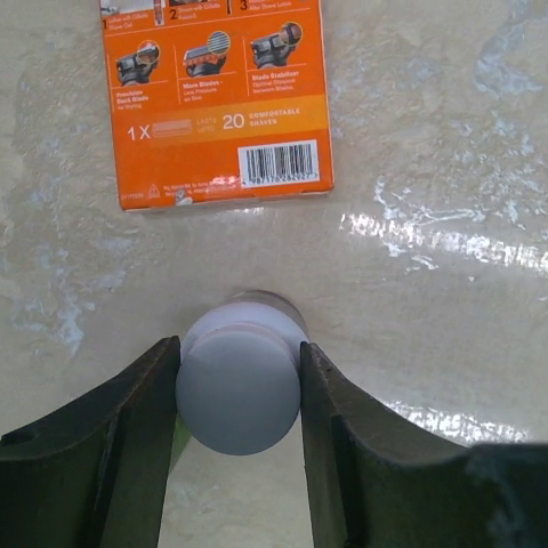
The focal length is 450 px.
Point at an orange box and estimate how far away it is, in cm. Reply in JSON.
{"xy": [217, 80], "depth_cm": 19.8}
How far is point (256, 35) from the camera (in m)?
0.195
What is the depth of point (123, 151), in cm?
20.3
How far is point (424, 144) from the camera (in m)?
0.215
